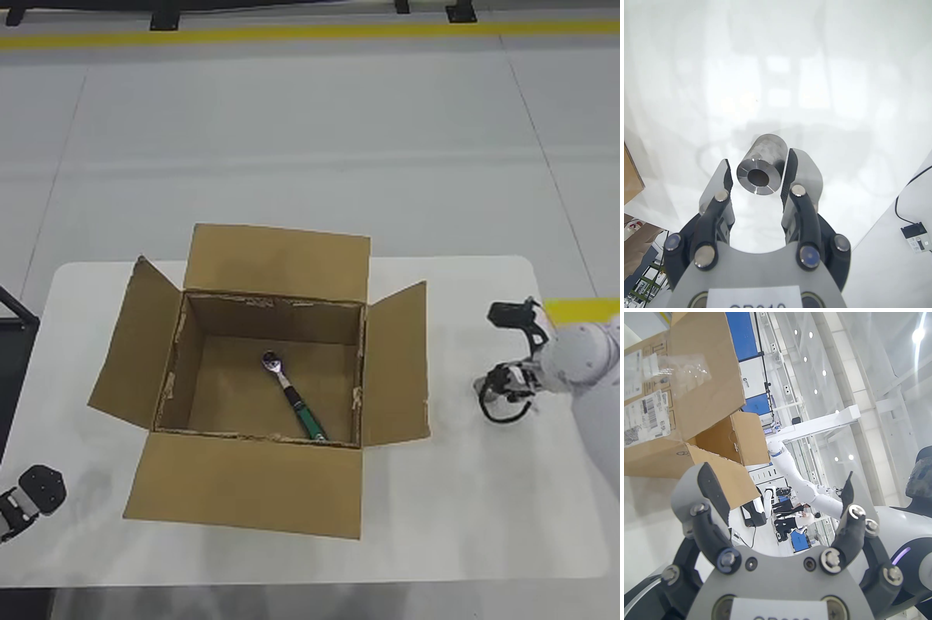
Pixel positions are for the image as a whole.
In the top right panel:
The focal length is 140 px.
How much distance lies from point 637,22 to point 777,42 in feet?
0.45

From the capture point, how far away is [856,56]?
0.10 meters

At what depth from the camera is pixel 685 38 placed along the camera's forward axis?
0.11 meters

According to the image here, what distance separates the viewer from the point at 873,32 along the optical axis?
0.09 m

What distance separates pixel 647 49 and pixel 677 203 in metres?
0.25

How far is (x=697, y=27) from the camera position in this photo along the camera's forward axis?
105 mm

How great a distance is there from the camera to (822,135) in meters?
0.14

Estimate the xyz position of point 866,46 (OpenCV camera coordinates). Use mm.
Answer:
(62, -76, 98)

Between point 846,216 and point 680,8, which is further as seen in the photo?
point 846,216

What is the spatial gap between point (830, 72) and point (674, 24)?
0.14 m

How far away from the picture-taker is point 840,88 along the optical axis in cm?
11.6

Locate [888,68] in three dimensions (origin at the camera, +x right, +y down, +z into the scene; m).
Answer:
(0.081, -0.062, 0.103)

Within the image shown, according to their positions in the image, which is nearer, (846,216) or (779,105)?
(779,105)

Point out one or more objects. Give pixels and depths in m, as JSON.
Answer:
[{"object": "metal cylinder", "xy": [760, 169], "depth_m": 0.105}]

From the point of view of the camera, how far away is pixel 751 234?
25.6cm

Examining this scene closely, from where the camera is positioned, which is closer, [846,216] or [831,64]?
[831,64]

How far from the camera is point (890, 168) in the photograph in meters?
0.15

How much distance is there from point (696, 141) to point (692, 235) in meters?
0.13
